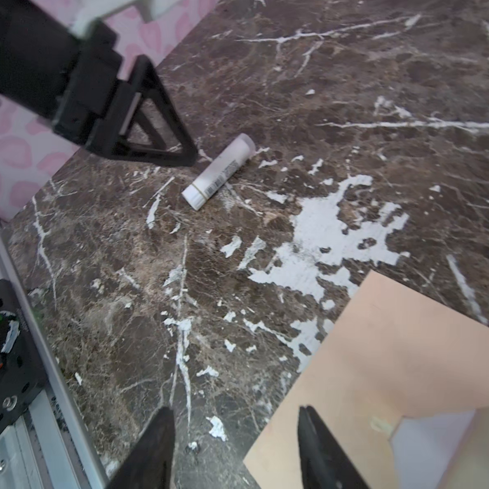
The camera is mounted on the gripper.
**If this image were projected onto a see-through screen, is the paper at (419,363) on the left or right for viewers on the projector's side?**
right

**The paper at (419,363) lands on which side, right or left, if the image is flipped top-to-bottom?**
right

